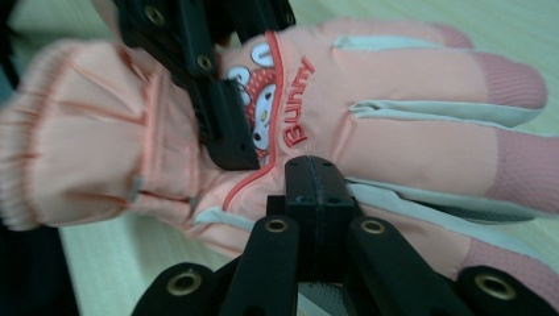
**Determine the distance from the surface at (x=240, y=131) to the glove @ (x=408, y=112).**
I get 2.5 in.

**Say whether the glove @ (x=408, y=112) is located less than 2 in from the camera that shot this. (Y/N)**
N.

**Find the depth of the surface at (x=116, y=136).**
It's 4.4 in away.

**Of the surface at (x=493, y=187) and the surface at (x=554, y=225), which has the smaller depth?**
Closer: the surface at (x=493, y=187)

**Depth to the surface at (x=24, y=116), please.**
Roughly 3.8 in.

